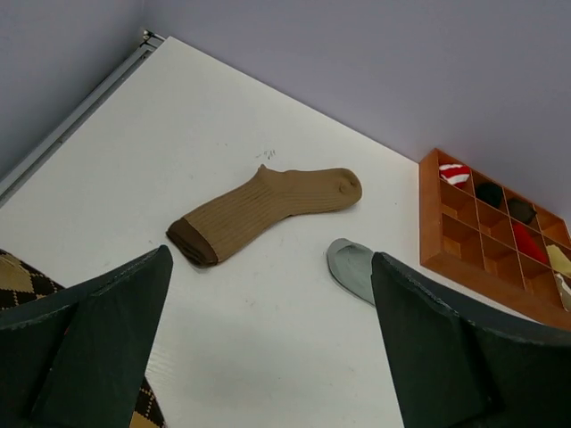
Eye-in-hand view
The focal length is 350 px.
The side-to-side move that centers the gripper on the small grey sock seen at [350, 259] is 10 cm to the right.
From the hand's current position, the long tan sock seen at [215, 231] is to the left.
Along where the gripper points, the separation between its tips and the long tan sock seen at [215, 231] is 18 cm.
